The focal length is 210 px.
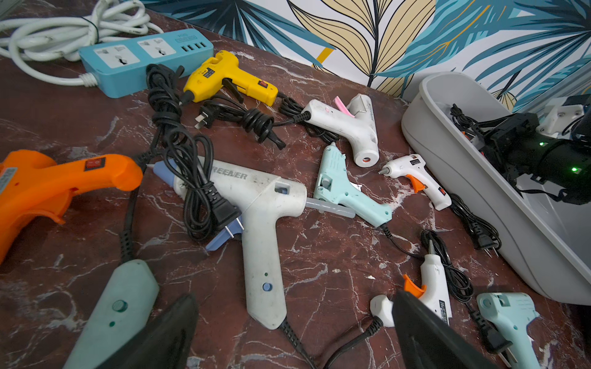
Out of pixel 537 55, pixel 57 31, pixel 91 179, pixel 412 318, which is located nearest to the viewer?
pixel 412 318

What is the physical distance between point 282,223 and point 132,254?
0.489ft

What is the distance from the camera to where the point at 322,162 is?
31.1 centimetres

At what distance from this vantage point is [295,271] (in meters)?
0.23

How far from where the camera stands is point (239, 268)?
217mm

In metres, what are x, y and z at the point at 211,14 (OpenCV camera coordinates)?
(-0.161, -0.304, 0.397)

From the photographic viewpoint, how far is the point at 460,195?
386 mm

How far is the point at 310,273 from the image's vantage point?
24.1 centimetres

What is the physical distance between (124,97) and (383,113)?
472 millimetres

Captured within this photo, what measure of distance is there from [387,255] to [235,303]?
0.691ft

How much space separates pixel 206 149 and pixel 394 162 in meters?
0.31

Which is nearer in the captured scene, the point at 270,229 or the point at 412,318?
the point at 412,318

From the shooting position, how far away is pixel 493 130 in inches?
14.95

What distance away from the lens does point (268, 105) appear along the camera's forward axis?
1.138ft

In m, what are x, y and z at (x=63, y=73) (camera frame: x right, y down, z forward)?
(-0.275, -0.123, 0.246)

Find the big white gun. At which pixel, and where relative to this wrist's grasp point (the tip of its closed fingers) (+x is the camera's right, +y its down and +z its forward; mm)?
[259,223], offset (-37, -12, 119)

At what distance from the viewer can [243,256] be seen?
0.682ft
